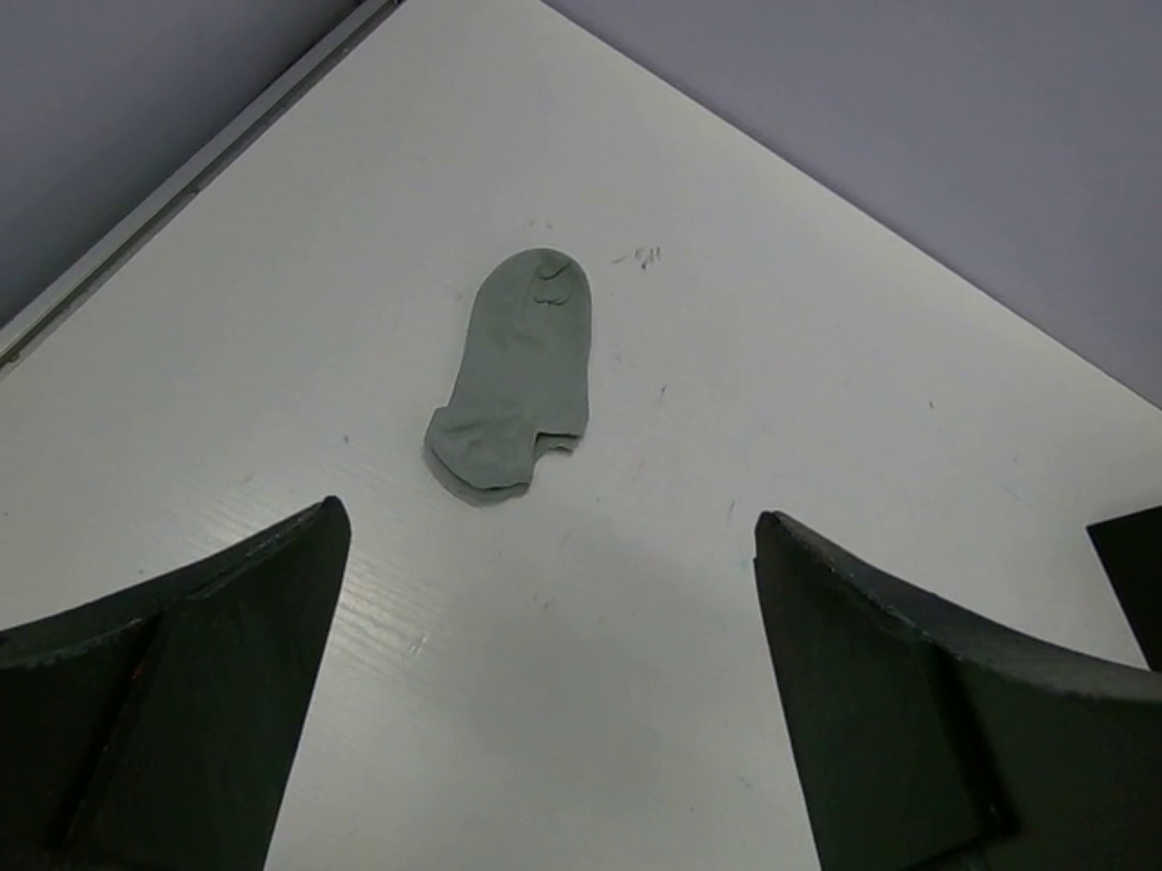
* **breadth of the grey sock at pixel (518, 407):** 7.8 centimetres
